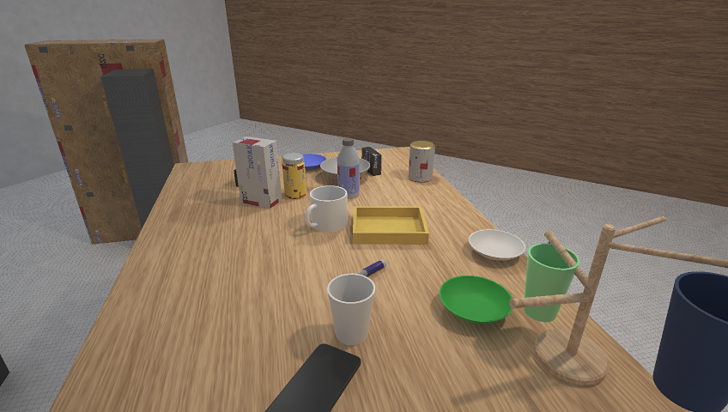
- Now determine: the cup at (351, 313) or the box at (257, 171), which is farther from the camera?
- the box
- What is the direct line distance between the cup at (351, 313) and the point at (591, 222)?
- approximately 2.344 m
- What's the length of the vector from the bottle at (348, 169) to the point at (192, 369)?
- approximately 0.632 m
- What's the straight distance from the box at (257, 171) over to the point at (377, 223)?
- approximately 0.331 m
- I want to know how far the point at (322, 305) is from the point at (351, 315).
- approximately 0.135 m
